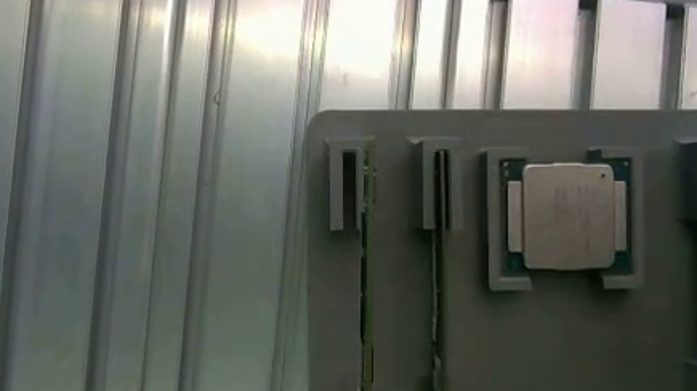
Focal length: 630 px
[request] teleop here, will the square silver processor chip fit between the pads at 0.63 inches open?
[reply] No.
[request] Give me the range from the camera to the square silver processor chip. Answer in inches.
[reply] 10.0
